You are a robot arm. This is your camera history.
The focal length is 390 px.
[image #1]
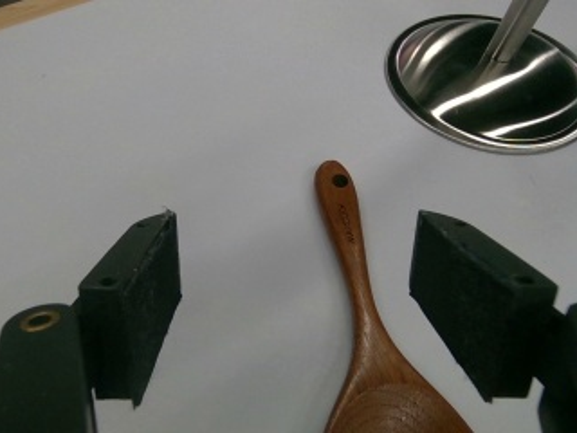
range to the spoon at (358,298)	202 mm.
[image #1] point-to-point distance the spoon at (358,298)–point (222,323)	70 mm.
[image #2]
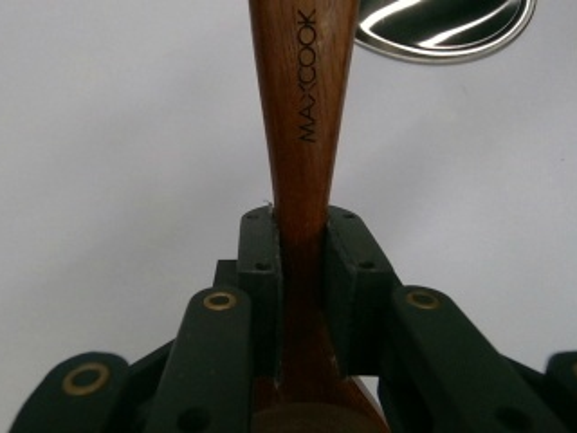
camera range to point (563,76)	238 mm.
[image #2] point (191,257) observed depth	182 mm.
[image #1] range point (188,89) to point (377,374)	224 mm.
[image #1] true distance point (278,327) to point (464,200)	135 mm.
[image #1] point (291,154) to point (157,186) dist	87 mm.
